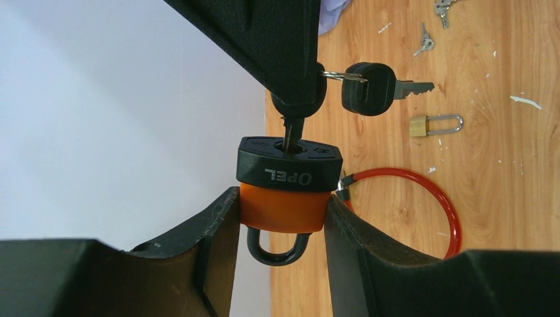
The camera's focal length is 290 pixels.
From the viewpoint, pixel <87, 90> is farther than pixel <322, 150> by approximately 457 millimeters.
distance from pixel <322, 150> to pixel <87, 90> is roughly 643 millimeters
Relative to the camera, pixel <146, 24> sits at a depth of 654 millimeters.
